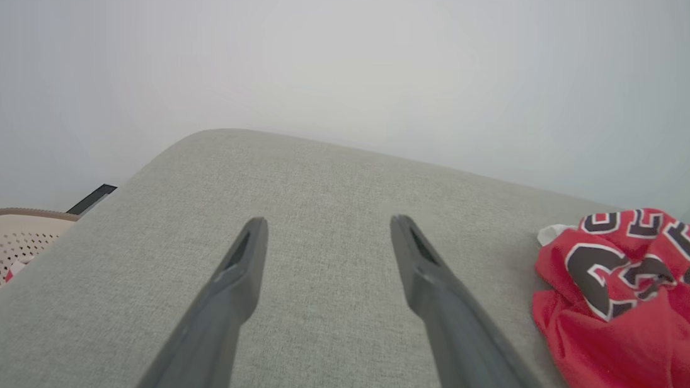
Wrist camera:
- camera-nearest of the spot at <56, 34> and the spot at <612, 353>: spot at <612, 353>
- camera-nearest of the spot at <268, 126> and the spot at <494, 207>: spot at <494, 207>
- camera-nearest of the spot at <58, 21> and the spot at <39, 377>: spot at <39, 377>
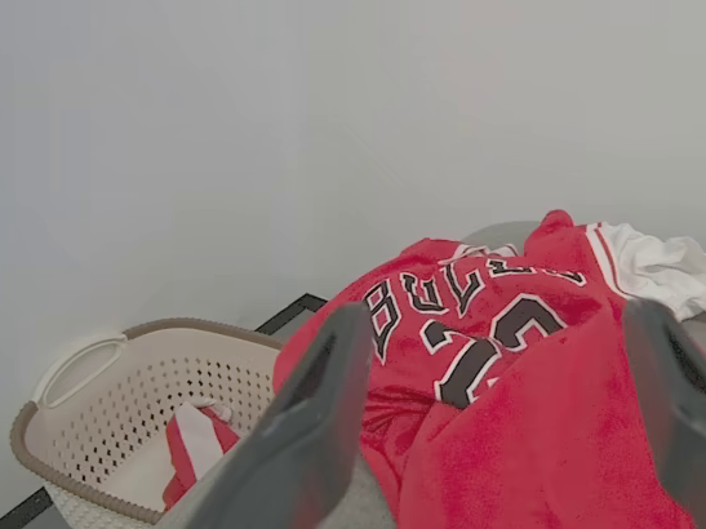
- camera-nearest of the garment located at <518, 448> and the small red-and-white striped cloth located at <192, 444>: garment
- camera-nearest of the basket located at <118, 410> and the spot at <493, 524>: spot at <493, 524>
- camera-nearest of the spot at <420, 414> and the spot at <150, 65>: spot at <420, 414>
